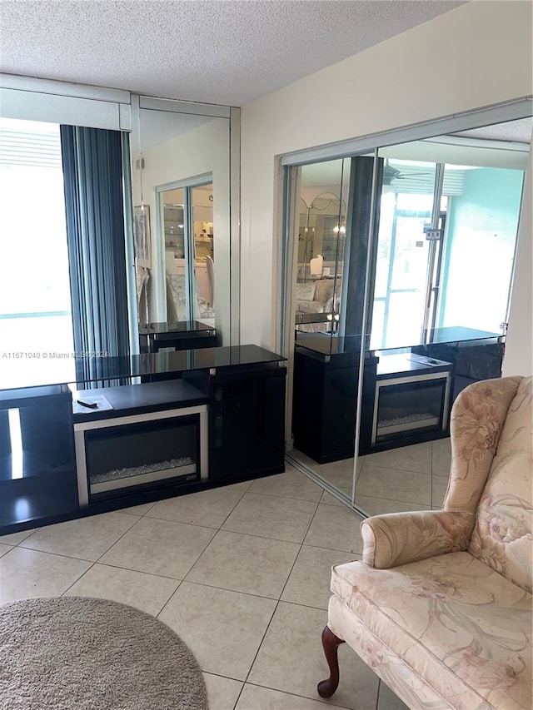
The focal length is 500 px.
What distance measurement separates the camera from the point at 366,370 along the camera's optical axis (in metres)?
3.08

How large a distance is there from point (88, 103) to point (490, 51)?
97.5 inches

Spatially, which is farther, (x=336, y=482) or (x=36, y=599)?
(x=336, y=482)

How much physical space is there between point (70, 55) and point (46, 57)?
15cm

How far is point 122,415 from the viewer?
2.95 m

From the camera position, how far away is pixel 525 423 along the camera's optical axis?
176cm

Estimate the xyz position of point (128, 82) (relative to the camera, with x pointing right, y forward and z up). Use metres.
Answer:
(-0.87, 3.17, 1.72)

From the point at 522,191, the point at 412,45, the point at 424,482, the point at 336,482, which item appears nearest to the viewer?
the point at 522,191

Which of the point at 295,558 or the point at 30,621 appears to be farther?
the point at 295,558

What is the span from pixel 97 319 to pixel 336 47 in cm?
231

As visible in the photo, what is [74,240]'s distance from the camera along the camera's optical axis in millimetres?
3498

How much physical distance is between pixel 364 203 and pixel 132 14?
5.07 ft

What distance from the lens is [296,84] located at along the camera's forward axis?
3131 mm

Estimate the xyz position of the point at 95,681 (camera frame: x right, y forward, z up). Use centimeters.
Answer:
(-62, 182, -119)

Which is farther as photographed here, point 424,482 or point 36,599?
point 424,482

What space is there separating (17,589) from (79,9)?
2555 mm

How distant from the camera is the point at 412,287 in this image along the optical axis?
2.70m

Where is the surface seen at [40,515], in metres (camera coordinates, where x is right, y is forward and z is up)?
(-1.27, 2.82, -0.90)

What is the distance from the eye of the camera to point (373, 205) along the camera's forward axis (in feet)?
9.18

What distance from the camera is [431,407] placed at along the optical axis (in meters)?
2.71

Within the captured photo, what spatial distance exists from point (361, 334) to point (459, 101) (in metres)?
1.38

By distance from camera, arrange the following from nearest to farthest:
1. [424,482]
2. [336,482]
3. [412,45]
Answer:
[412,45] < [424,482] < [336,482]

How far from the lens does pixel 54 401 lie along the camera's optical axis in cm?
274
